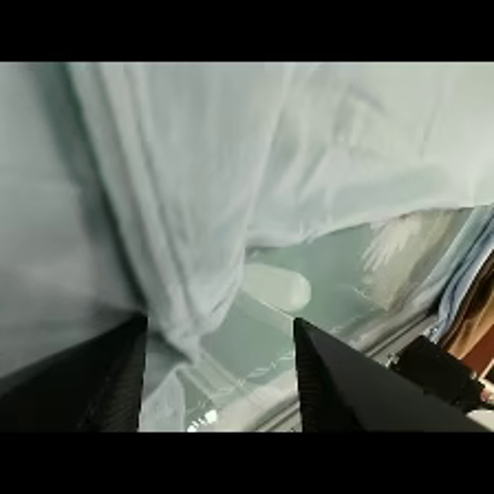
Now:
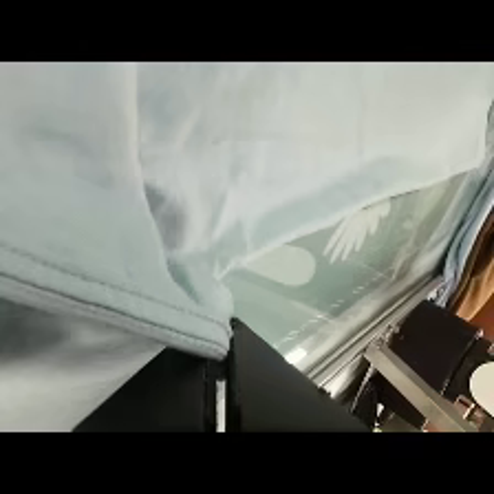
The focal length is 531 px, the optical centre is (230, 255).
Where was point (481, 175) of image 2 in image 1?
[485, 217]
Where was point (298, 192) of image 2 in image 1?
[364, 181]
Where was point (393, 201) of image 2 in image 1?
[422, 220]
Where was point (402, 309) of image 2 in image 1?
[399, 342]
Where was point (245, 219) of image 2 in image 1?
[322, 193]
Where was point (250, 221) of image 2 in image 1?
[324, 197]
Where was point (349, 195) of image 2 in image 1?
[399, 198]
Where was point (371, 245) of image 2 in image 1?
[395, 263]
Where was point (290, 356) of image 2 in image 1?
hidden
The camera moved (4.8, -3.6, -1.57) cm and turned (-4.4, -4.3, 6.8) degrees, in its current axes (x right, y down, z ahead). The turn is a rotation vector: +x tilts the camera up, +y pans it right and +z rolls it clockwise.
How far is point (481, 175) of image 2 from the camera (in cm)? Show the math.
In image 1: (485, 217)
Lens distortion: small
Corrected for the turn = (485, 217) rotated by (4.4, 4.3, -6.8) degrees = (530, 139)
Disparity in x = 530 - 481 = 49 px
Pixels from centre = 530 - 230 = 300 px
Depth = (focal length · move right - pixels from centre · move ahead) / disparity = (531 · 4.8 - 300 · (-1.57)) / 49 = (2548.8 - (-471)) / 49 = 3019.8 / 49 = 61.6 cm
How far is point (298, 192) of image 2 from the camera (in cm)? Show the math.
In image 1: (364, 181)
Lens distortion: small
Corrected for the turn = (364, 181) rotated by (4.4, 4.3, -6.8) degrees = (397, 118)
Disparity in x = 397 - 298 = 99 px
Pixels from centre = 397 - 230 = 167 px
Depth = (focal length · move right - pixels from centre · move ahead) / disparity = (531 · 4.8 - 167 · (-1.57)) / 99 = (2548.8 - (-262.19)) / 99 = 2810.99 / 99 = 28.4 cm
